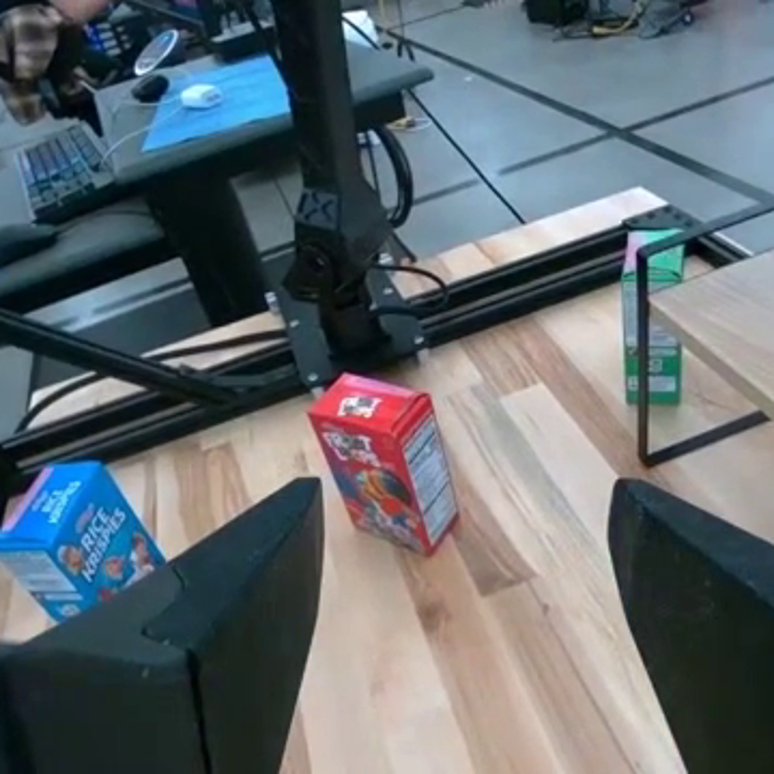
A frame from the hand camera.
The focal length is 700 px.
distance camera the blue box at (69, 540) 17.2 inches.
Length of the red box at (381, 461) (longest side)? 5.4 inches.
